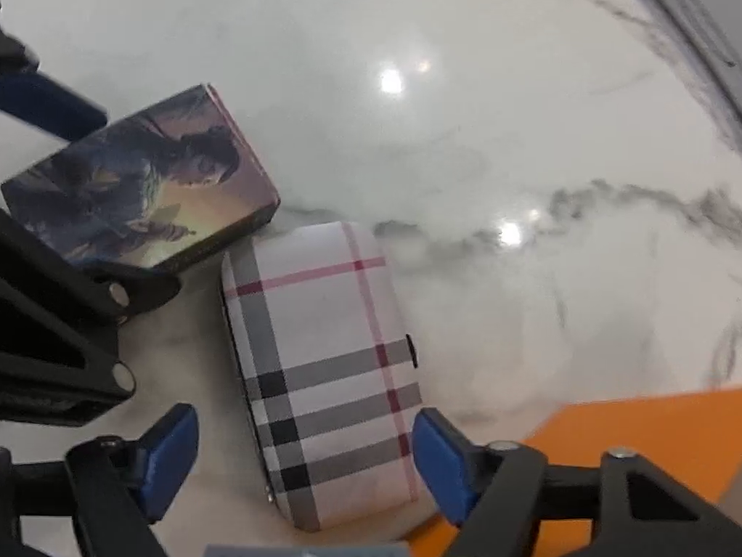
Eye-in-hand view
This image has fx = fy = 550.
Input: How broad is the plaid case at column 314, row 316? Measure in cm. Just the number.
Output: 6.1
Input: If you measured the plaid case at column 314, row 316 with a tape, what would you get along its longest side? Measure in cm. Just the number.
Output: 10.2
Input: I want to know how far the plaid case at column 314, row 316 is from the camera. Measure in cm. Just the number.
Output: 18.5
